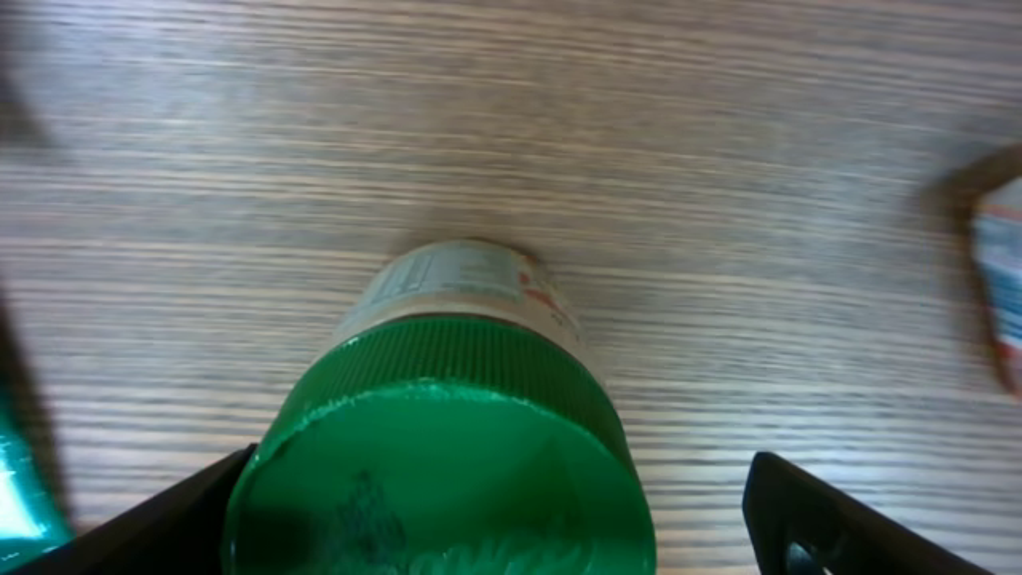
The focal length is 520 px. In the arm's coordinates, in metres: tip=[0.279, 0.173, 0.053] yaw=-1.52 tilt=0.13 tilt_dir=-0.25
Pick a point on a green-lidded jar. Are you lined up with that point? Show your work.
Green-lidded jar: at (441, 465)
Where the gripper would land: (504, 476)
Gap right in the image ≈ -0.009 m
Gap up in the image ≈ 0.015 m
Image right, in the arm's axes = (cos(yaw), sin(yaw)) = (cos(-1.52), sin(-1.52)) = (0.051, -0.999)
Image up, in the arm's axes = (-sin(yaw), cos(yaw)) = (0.999, 0.051)
Move = gap right × image right + gap up × image up = -0.009 × (0.051, -0.999) + 0.015 × (0.999, 0.051) = (0.015, 0.010) m
Goal = tip + move = (0.279, 0.173) + (0.015, 0.010) = (0.294, 0.183) m
Distance to move = √(0.015² + 0.010²) = 0.018 m
Lined up (within 0.02 m)? 0.018 < 0.02, so yes
